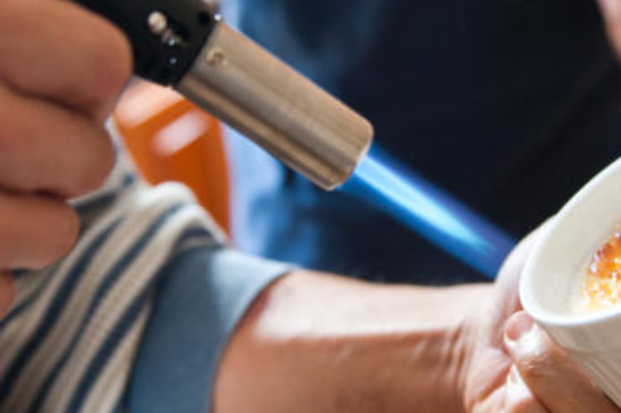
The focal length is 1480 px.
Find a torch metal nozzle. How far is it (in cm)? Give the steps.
Pixel: (276, 108)
Edge pixels: (198, 54), (358, 163)
Size in pixels = √((358 − 198)² + (163 − 54)²) = 194 px
True size ≈ 4.9 cm
Depth = focal length × true size ÷ size in pixels = 1480 × 4.9 ÷ 194 = 37.4 cm
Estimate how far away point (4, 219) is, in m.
0.33
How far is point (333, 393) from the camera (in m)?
0.50
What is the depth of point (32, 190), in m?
0.34
